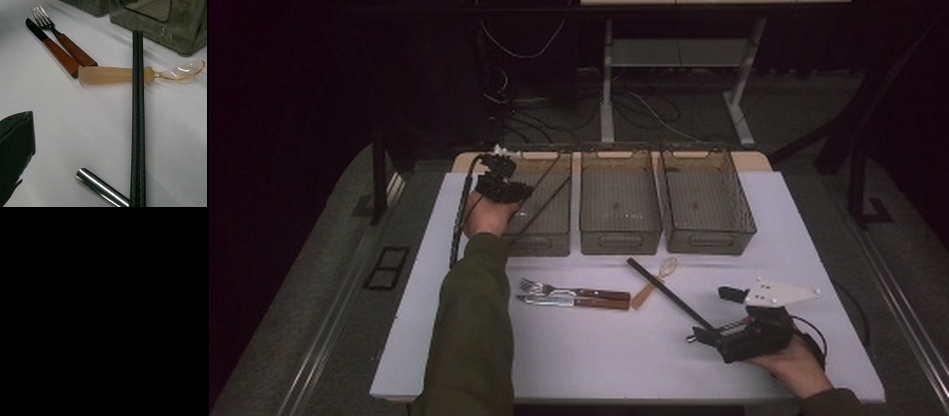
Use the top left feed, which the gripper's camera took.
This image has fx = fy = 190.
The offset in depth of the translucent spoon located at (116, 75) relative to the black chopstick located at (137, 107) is thirty-one millimetres.
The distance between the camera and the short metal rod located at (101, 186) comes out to one hundred thirty-one millimetres.
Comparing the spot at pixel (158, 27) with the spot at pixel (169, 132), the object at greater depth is the spot at pixel (158, 27).
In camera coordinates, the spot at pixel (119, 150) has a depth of one hundred fifty millimetres.
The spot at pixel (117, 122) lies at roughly one hundred sixty-nine millimetres from the camera.
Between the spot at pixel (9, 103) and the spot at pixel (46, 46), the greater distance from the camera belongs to the spot at pixel (46, 46).
